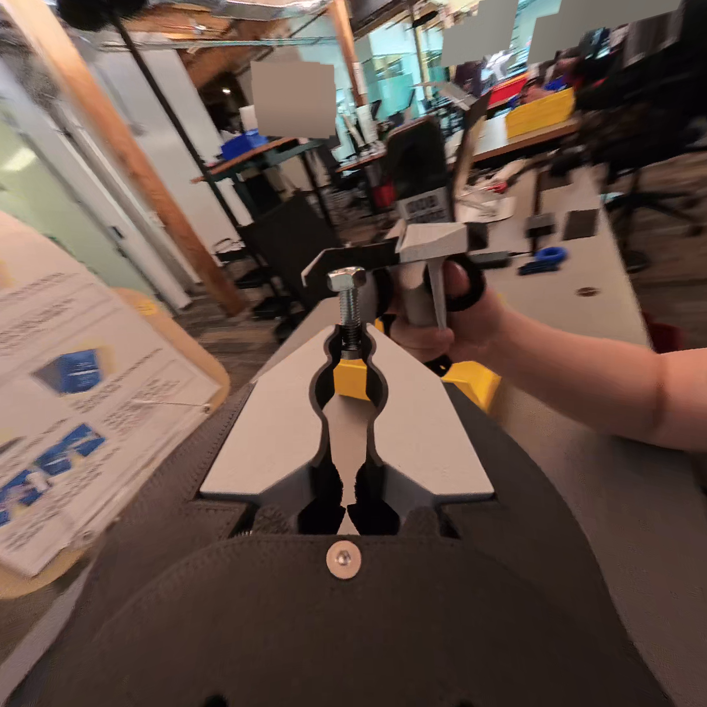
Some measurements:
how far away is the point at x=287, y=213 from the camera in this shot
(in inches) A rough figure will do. I'd estimate 45 inches.
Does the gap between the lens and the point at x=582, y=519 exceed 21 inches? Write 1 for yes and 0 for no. 0
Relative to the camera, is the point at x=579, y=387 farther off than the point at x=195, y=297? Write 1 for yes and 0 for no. 0
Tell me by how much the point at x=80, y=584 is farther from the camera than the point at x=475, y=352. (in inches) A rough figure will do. 7 inches more distance.
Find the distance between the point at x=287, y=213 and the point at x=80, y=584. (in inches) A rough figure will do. 45 inches
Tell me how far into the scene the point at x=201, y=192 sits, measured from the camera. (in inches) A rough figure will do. About 190 inches from the camera.
